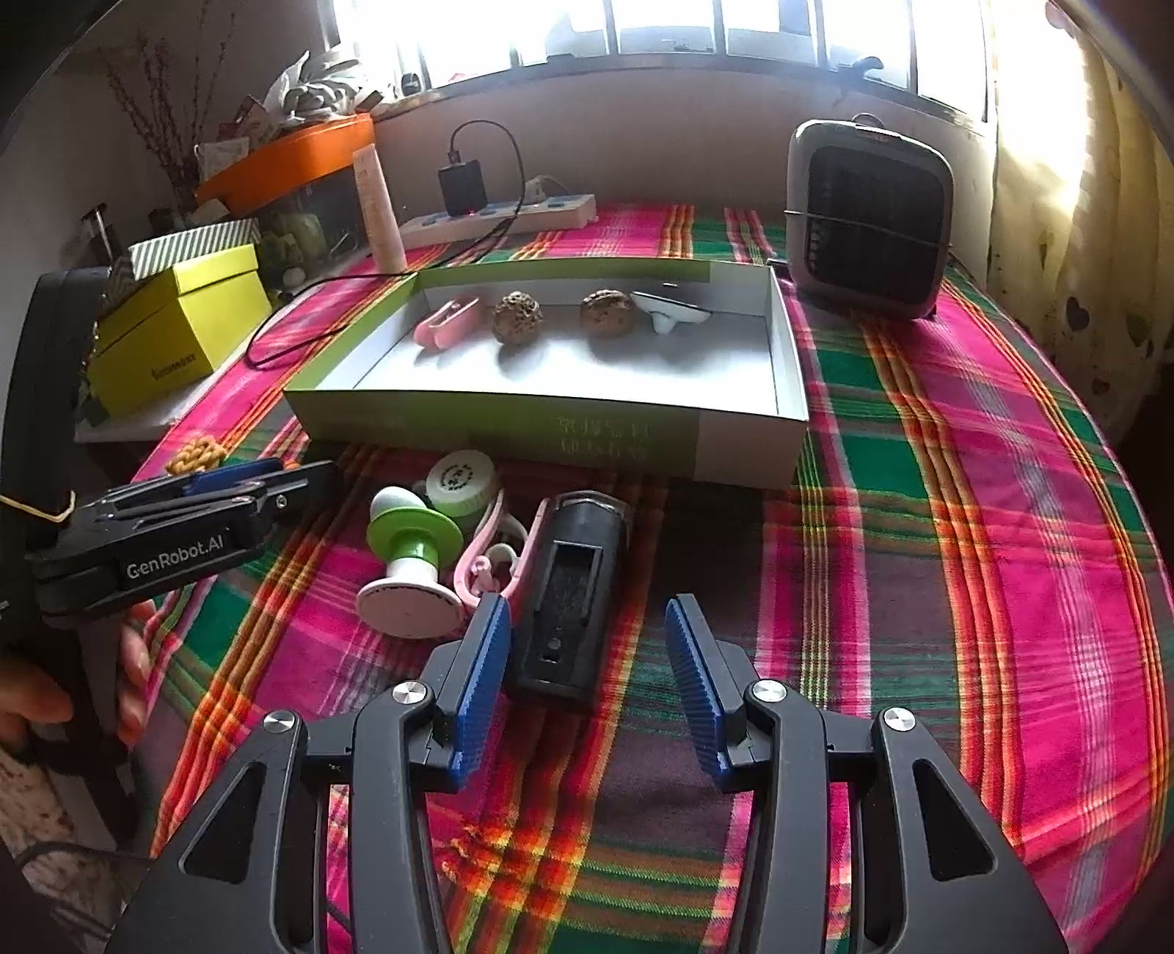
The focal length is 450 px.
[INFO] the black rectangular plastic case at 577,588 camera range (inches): 4.8
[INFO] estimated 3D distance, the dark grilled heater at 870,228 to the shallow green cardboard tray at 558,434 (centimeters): 24.5
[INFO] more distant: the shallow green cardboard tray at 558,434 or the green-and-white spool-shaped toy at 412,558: shallow green cardboard tray
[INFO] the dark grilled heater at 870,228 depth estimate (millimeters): 208
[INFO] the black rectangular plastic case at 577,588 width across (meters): 0.023
